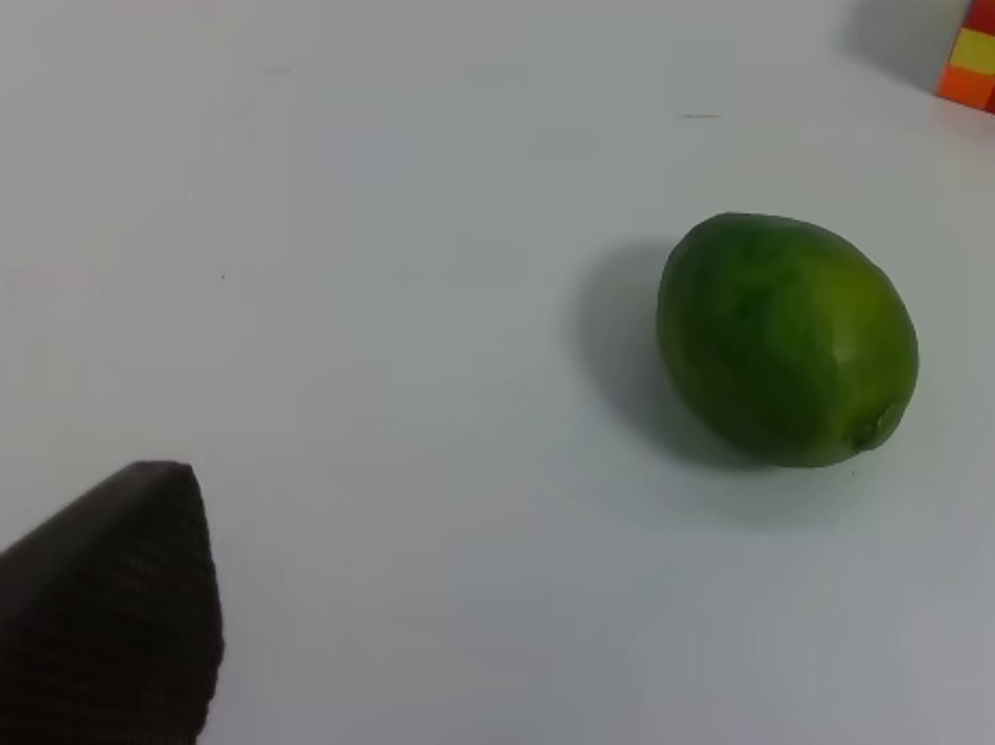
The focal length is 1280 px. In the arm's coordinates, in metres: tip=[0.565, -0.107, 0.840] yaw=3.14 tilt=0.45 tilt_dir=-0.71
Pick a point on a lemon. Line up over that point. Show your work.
Lemon: pixel (788, 338)
Where the gripper would land: (927, 332)
Error right in the picture ~ -0.026 m
Error up in the picture ~ -0.002 m
Picture right, in the arm's axes = (cos(yaw), sin(yaw)) = (cos(3.14), sin(3.14)) = (-1.000, 0.002)
Picture up, in the arm's axes = (-sin(yaw), cos(yaw)) = (-0.002, -1.000)
Move = error right * picture right + error up * picture up = -0.026 * (-1.000, 0.002) + (-0.002) * (-0.002, -1.000) = (0.026, 0.002) m
Goal = tip + move = (0.565, -0.107) + (0.026, 0.002) = (0.591, -0.105) m
Length of the move = sqrt(0.026**2 + 0.002**2) = 0.026 m
Lined up before the move (within 0.02 m)? 0.026 >= 0.02, so no
